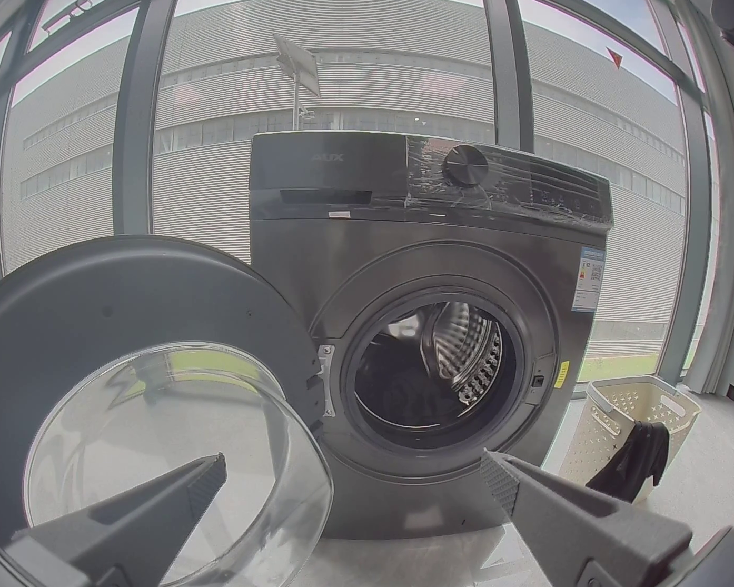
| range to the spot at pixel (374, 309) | 403 millimeters |
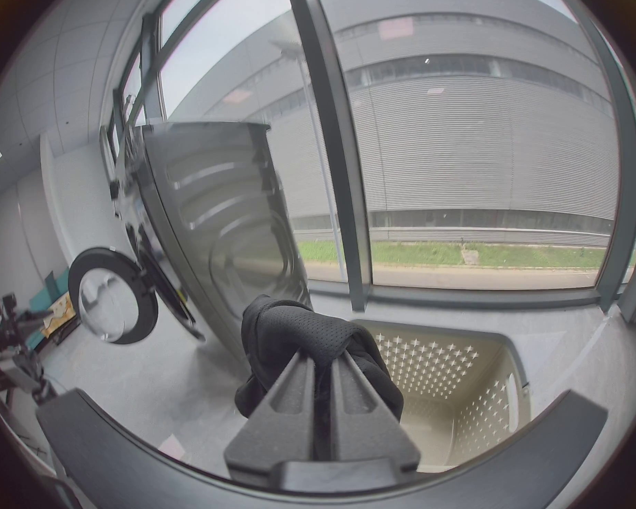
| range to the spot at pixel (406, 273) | 790 millimeters |
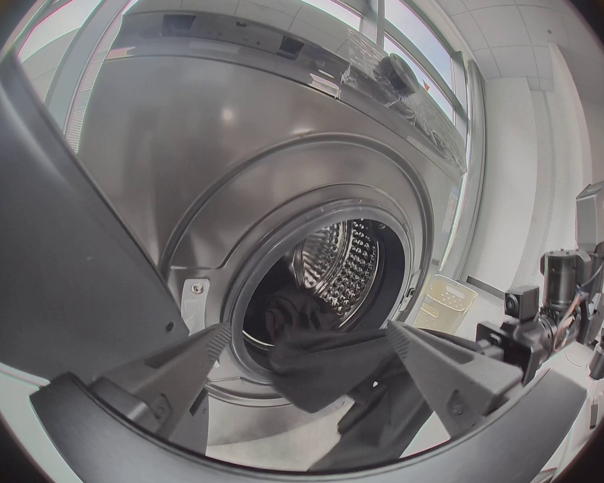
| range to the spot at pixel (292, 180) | 152 millimeters |
